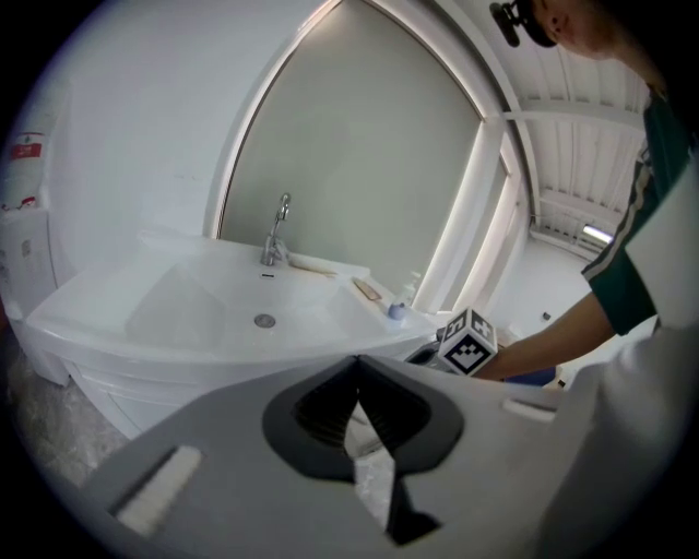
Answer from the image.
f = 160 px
Taking depth into account, pixel (x=292, y=178) and pixel (x=497, y=238) are 97.9 inches apart.
Looking at pixel (x=292, y=178) and pixel (x=448, y=229), the one further back is pixel (x=448, y=229).
Pixel (x=413, y=378) lies at roughly 2.9 inches from the camera.
